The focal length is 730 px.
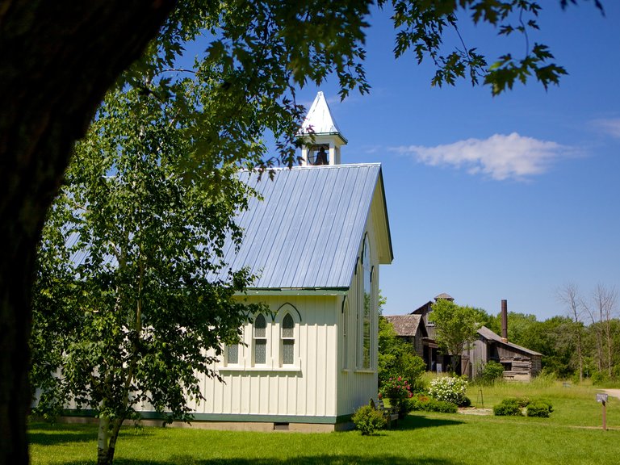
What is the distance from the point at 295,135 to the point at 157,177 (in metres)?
2.38

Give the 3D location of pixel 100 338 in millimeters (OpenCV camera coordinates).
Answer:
(-2752, 1394, 9567)

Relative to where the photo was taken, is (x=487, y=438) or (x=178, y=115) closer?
(x=178, y=115)

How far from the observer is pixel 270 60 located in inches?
305

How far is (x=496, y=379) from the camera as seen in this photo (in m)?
50.4

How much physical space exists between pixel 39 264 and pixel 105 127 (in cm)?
208

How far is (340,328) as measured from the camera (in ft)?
62.3

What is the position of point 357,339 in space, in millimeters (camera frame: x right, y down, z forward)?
(1363, 3090, 21048)

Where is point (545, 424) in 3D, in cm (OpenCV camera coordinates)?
(762, 621, 2360)

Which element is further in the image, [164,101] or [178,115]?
[178,115]

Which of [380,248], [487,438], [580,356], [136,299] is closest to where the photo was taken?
[136,299]

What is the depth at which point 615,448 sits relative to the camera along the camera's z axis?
54.7 feet

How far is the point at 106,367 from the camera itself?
9.81 m

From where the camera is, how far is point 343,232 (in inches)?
784

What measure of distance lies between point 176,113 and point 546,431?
50.6ft

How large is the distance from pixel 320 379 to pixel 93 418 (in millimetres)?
6795

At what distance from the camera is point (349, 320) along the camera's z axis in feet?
66.1

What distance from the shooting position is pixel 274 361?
1887cm

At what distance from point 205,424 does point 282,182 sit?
25.2 ft

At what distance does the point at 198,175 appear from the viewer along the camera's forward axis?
336 inches

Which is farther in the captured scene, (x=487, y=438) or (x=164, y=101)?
(x=487, y=438)

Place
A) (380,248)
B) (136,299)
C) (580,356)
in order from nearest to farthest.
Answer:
(136,299) → (380,248) → (580,356)

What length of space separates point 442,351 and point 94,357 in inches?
1897
